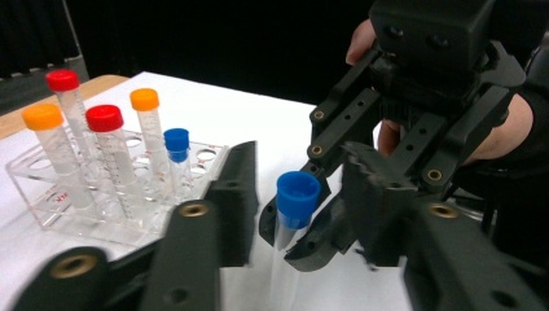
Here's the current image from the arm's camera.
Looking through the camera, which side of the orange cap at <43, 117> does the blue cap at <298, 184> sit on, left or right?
right
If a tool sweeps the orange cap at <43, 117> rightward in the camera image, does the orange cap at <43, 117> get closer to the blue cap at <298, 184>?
yes
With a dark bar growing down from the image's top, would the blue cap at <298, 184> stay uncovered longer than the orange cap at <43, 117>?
yes
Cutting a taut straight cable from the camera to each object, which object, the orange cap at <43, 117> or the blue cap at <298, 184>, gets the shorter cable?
the blue cap
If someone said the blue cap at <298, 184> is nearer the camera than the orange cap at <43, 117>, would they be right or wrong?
right
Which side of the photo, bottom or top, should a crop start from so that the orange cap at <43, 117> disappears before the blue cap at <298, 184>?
top
